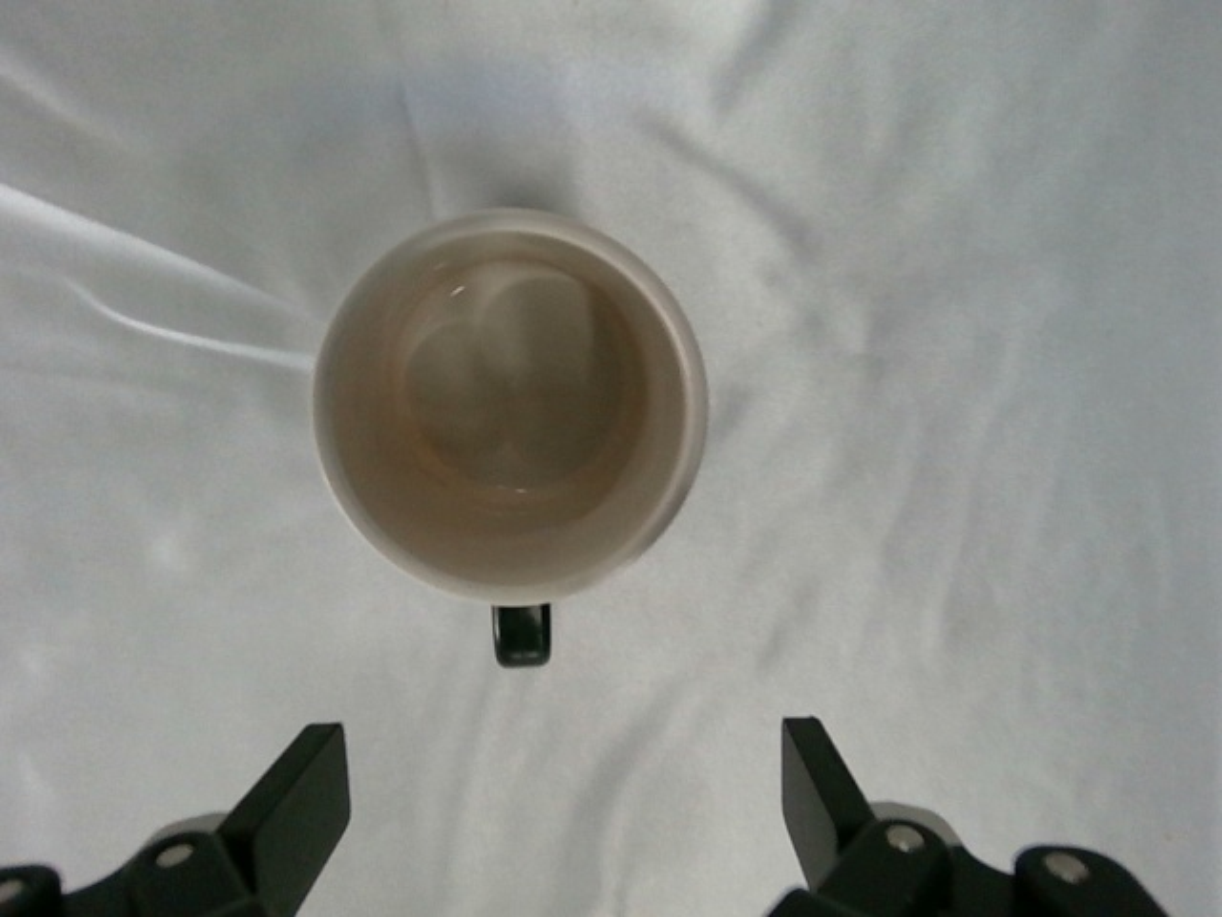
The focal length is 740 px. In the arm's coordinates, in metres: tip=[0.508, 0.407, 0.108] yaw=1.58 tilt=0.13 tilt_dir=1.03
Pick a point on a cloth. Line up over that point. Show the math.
Cloth: pixel (927, 220)
Going straight down, the gripper lands at: (555, 626)
Error right in the picture ≈ 0.137 m
Error up in the picture ≈ 0.123 m
Picture right, in the arm's axes = (cos(yaw), sin(yaw)) = (cos(1.58), sin(1.58)) = (-0.009, 1.000)
Picture up, in the arm's axes = (-sin(yaw), cos(yaw)) = (-1.000, -0.009)
Move = error right × picture right + error up × picture up = 0.137 × (-0.009, 1.000) + 0.123 × (-1.000, -0.009) = (-0.124, 0.136) m
New position = tip + move = (0.508, 0.407) + (-0.124, 0.136) = (0.384, 0.543) m
Length of the move = √((-0.124)² + 0.136²) = 0.184 m
Already lined up (within 0.02 m)? 0.184 ≥ 0.02, so no
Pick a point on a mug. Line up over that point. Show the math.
Mug: pixel (510, 390)
Going straight down, the gripper lands at: (555, 626)
Error right in the picture ≈ -0.011 m
Error up in the picture ≈ 0.066 m
Picture right, in the arm's axes = (cos(yaw), sin(yaw)) = (cos(1.58), sin(1.58)) = (-0.009, 1.000)
Picture up, in the arm's axes = (-sin(yaw), cos(yaw)) = (-1.000, -0.009)
Move = error right × picture right + error up × picture up = -0.011 × (-0.009, 1.000) + 0.066 × (-1.000, -0.009) = (-0.066, -0.012) m
New position = tip + move = (0.508, 0.407) + (-0.066, -0.012) = (0.442, 0.395) m
Length of the move = √((-0.066)² + (-0.012)²) = 0.067 m
Already lined up (within 0.02 m)? 0.067 ≥ 0.02, so no
